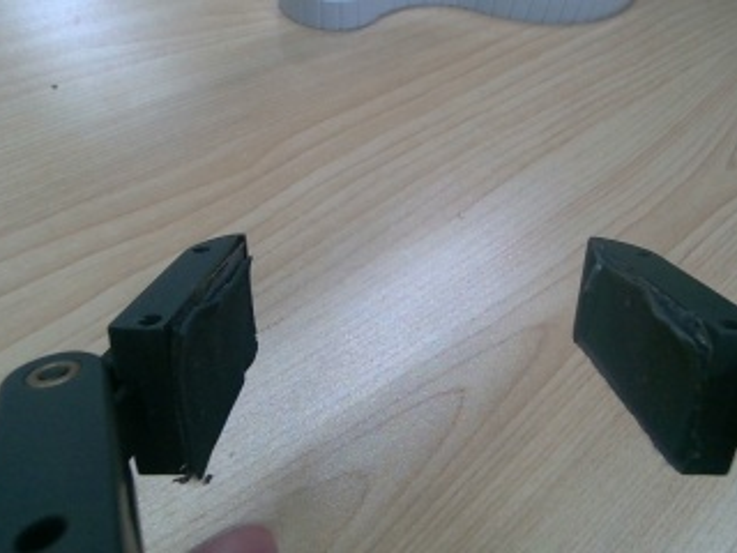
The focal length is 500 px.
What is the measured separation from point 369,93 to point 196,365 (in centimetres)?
19.1

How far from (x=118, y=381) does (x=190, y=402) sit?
1.1 centimetres

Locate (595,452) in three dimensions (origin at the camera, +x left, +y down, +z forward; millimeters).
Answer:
(-69, 54, 149)

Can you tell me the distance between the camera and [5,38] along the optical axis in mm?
244

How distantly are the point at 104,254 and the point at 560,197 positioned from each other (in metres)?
0.178

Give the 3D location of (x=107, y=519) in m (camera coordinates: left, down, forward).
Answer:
(0.025, 0.024, 0.049)

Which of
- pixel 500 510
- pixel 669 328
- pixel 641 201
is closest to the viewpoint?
pixel 669 328

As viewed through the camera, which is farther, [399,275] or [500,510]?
[399,275]

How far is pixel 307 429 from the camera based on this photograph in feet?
0.486

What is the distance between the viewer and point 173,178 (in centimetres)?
20.0

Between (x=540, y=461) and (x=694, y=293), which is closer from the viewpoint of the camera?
(x=694, y=293)

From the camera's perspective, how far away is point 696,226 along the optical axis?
0.667 ft

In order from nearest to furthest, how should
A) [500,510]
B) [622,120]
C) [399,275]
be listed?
[500,510] < [399,275] < [622,120]

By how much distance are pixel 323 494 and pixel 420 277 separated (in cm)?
8.0

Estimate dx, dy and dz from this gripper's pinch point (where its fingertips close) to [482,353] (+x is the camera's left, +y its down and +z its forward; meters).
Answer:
(-0.030, 0.030, 0.058)

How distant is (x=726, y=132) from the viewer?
9.49 inches

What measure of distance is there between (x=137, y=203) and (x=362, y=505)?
0.447 feet

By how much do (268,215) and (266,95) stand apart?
2.85 inches

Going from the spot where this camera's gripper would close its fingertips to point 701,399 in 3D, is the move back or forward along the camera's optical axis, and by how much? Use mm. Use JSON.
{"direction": "back", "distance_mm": 35}

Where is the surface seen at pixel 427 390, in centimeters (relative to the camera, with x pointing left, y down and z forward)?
(-1.9, 3.6, 15.7)

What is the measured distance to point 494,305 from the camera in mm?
176

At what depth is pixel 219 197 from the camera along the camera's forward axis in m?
0.196

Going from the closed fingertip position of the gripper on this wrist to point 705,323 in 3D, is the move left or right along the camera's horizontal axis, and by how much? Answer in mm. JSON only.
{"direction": "right", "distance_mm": 42}

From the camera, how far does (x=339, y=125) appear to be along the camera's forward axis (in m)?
0.224

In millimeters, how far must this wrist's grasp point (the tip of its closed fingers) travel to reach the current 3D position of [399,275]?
74

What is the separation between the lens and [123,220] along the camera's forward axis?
0.187 m

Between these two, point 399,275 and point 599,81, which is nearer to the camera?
point 399,275
